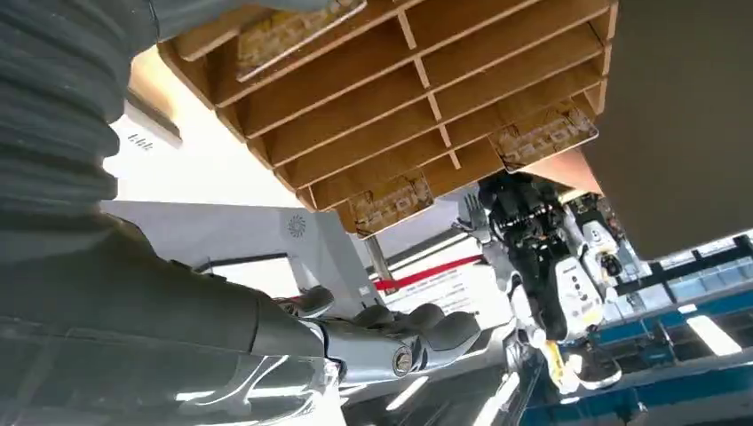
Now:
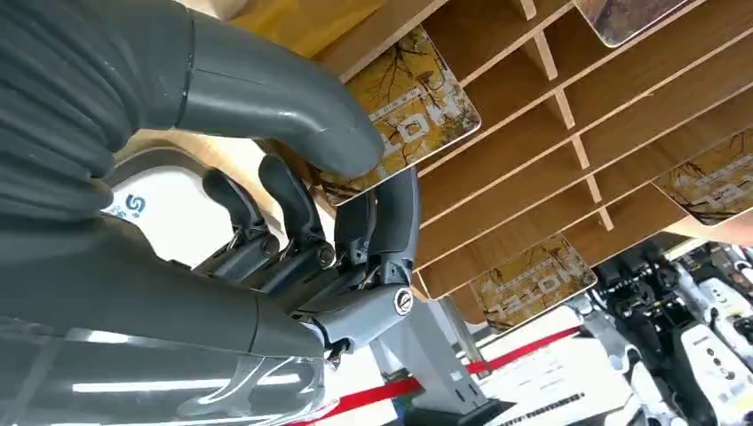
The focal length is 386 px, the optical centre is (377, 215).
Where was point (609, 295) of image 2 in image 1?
[507, 229]
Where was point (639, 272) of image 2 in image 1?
[535, 210]
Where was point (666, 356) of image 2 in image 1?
[541, 281]
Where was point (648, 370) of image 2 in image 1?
[525, 291]
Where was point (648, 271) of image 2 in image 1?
[542, 210]
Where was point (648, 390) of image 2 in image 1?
[522, 307]
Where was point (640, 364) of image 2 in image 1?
[520, 286]
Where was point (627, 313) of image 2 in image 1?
[518, 245]
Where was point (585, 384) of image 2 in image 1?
[481, 304]
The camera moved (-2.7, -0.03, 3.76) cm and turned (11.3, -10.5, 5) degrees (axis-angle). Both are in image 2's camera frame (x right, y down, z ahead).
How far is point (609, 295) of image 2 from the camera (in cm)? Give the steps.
Same point in image 1: (507, 229)
Lens distortion: small
Corrected for the turn = (507, 229) rotated by (-11.3, 10.5, -5) degrees = (601, 295)
Shift in x = 601 − 609 = -8 px, too small to triangulate
Estimated depth ≈ 181.9 cm
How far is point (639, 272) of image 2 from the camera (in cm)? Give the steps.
Same point in image 1: (535, 210)
Lens distortion: small
Corrected for the turn = (535, 210) rotated by (-11.3, 10.5, -5) degrees = (631, 272)
Shift in x = 631 − 639 = -8 px, too small to triangulate
Estimated depth ≈ 186.3 cm
